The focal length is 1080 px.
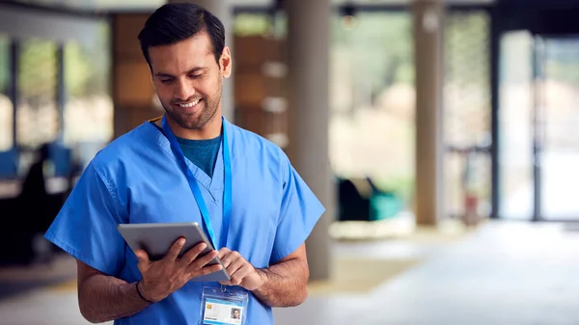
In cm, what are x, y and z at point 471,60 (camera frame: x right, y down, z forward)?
(280, -157, 1667)

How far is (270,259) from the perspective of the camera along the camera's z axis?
229 cm

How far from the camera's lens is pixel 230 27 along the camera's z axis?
28.6 ft

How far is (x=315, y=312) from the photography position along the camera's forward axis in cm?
830

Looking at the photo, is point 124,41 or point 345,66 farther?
point 345,66

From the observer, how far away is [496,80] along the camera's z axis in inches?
645

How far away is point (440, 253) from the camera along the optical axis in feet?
41.3

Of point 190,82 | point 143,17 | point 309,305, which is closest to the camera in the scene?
point 190,82

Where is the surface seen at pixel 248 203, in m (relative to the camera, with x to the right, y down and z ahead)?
(-0.08, 0.08, 2.17)

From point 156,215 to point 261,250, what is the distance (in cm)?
25

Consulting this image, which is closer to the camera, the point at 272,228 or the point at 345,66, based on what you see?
the point at 272,228

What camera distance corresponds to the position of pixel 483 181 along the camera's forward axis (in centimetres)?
1648

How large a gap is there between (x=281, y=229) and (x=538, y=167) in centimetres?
1431

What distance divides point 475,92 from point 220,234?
14.8 m

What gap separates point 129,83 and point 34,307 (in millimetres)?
3390

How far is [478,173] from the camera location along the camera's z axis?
54.1ft

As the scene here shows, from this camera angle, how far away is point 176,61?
6.73ft

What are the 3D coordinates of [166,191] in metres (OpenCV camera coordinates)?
(-0.24, 0.06, 2.10)

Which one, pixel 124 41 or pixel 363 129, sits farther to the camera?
pixel 363 129

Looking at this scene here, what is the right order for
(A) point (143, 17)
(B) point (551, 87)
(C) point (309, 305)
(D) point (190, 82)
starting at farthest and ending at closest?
(B) point (551, 87) > (A) point (143, 17) > (C) point (309, 305) > (D) point (190, 82)

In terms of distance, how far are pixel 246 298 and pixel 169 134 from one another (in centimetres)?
36

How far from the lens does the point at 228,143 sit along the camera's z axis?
7.25ft

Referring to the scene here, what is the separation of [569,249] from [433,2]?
4.53 meters
